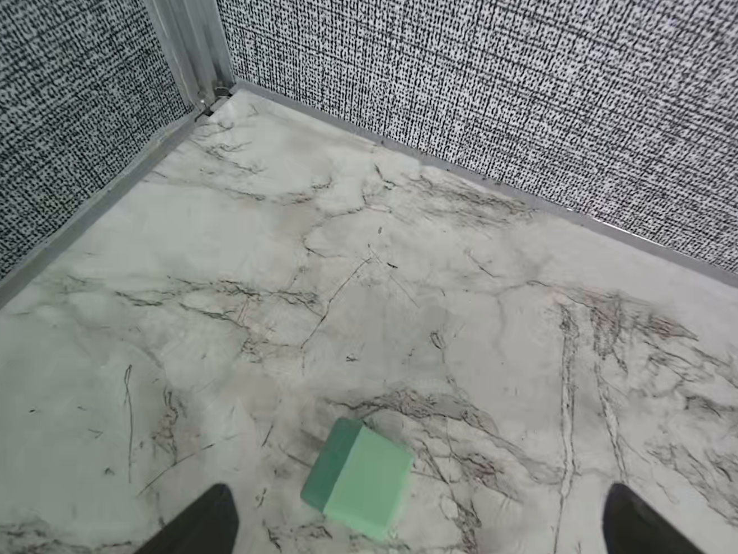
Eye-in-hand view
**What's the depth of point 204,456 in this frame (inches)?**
roughly 8.1 in

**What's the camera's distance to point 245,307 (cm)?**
roughly 25.0 cm

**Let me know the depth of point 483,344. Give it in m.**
roughly 0.238 m

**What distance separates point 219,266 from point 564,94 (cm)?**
roughly 28.0 cm

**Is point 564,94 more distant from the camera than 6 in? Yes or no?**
yes

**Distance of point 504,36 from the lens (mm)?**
roughly 270 mm

